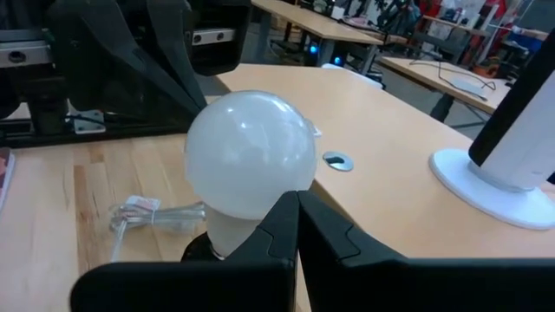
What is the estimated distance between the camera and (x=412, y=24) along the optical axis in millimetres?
3302

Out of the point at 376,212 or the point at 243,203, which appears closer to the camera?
the point at 243,203

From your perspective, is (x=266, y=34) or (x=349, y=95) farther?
(x=266, y=34)

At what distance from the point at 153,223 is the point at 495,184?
73.5cm

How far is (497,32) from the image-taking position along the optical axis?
3807mm

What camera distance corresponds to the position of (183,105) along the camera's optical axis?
141mm

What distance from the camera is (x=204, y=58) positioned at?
0.210 metres

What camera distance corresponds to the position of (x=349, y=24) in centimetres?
293.5

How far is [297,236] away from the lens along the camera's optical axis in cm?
7.3

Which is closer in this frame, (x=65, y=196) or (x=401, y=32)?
(x=65, y=196)

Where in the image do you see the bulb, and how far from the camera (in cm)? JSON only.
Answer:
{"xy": [251, 156], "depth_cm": 11.8}

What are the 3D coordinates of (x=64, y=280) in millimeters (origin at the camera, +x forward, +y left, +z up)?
(317, 238, -142)

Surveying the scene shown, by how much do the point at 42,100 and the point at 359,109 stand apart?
0.832 metres

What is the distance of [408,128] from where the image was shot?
3.007 ft

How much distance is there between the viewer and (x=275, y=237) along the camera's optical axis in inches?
2.74

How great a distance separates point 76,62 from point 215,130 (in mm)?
85

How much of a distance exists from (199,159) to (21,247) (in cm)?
36.2

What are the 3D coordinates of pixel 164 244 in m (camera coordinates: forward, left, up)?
(0.383, 0.151, -0.122)
